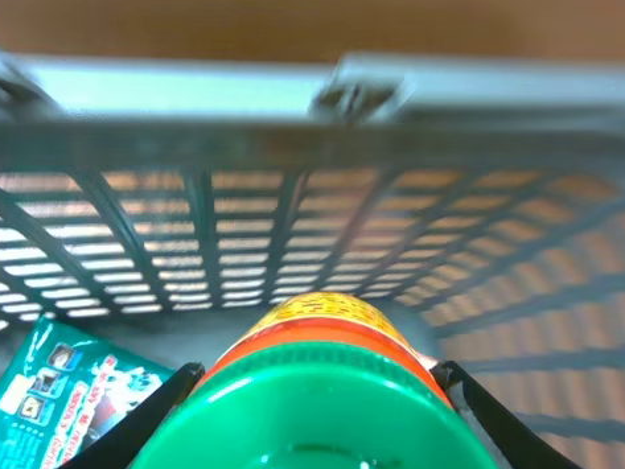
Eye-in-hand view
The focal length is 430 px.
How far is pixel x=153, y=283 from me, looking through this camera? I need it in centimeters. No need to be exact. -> Around 27 centimeters.
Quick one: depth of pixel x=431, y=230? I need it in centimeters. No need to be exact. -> About 22 centimeters from the camera.
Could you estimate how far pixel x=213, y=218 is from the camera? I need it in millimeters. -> Approximately 192 millimeters.
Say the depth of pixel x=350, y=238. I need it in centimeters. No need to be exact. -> Somewhere near 23 centimeters.
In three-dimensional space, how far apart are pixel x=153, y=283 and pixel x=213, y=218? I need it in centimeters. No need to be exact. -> Estimated: 10 centimeters.
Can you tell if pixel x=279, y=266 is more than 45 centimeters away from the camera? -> no
